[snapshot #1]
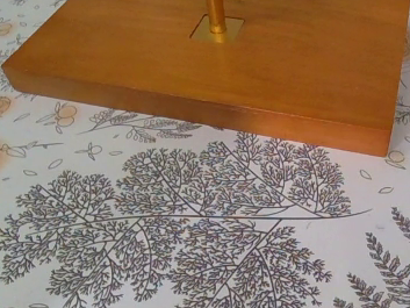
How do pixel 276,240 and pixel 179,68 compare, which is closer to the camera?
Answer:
pixel 276,240
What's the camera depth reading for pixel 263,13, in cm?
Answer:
27.1 centimetres
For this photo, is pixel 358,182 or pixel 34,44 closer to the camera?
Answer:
pixel 358,182
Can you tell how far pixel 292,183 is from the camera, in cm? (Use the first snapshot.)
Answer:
20.6 centimetres
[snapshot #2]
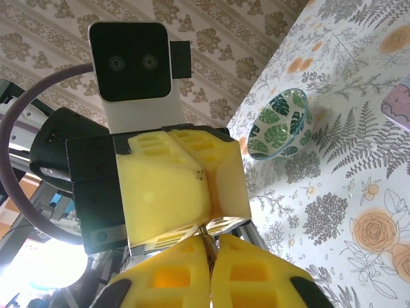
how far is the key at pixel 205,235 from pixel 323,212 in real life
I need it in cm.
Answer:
25.4 centimetres
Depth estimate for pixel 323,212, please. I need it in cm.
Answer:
29.6 centimetres
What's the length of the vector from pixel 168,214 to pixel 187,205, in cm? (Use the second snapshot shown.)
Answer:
0.8 centimetres
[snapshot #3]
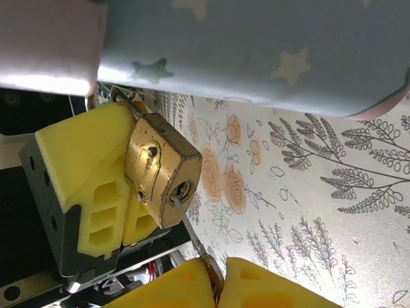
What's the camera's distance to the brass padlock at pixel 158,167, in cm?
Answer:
10.5 centimetres
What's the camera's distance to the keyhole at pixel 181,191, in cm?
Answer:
10.8 centimetres
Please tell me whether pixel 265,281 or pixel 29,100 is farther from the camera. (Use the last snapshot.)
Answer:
pixel 29,100
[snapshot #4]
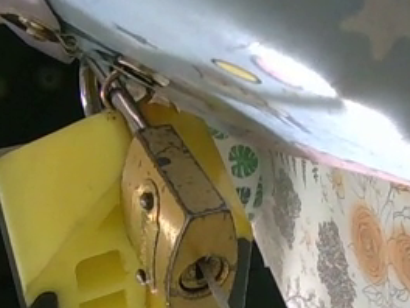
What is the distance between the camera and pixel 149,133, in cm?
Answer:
11.4 centimetres
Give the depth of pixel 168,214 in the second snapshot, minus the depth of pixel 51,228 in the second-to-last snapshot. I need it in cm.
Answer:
-5.3 centimetres
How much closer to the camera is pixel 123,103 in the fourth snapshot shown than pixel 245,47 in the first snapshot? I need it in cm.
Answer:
13.1 centimetres
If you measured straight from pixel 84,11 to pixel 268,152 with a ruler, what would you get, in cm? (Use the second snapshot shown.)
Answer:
58.0 centimetres
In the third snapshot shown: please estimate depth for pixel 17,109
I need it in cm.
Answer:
18.2 centimetres
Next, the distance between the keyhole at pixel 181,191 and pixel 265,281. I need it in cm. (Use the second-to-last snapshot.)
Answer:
4.2 centimetres
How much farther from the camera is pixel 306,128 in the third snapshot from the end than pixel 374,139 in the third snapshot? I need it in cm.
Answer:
23.0 centimetres
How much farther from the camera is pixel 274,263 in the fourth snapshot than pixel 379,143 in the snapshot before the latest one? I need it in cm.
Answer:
38.4 centimetres
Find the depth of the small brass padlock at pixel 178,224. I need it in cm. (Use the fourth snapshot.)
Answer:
9.7 centimetres
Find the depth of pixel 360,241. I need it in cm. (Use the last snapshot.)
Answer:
29.8 centimetres
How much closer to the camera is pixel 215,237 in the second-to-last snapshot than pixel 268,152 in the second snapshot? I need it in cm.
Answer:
15.5 centimetres
